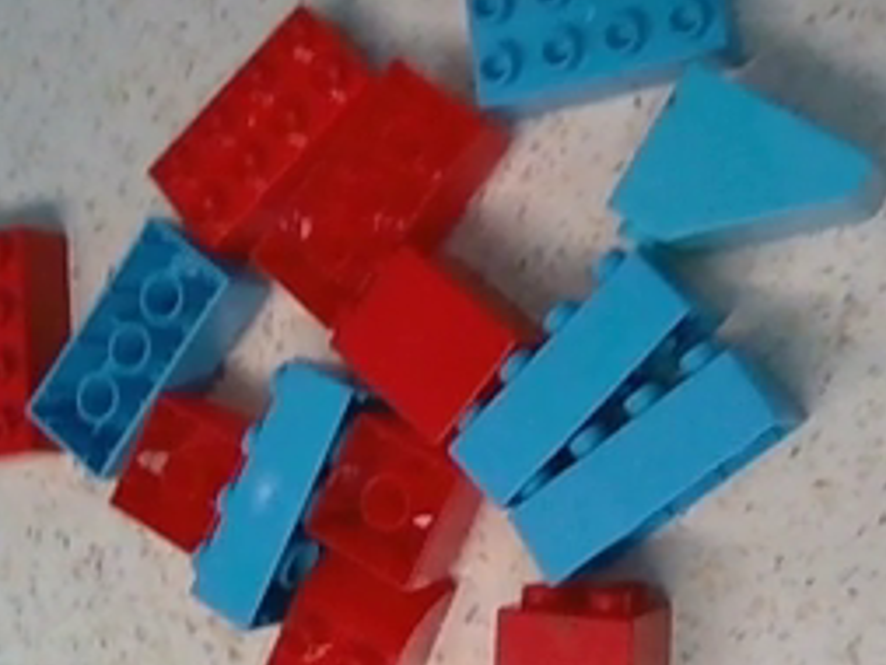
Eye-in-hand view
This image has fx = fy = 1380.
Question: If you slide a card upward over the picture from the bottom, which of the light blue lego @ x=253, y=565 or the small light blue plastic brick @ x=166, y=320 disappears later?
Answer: The small light blue plastic brick.

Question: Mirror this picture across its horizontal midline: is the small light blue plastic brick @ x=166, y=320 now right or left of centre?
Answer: Left.

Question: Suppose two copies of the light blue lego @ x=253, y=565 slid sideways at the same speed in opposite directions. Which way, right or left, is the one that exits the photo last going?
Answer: Right.

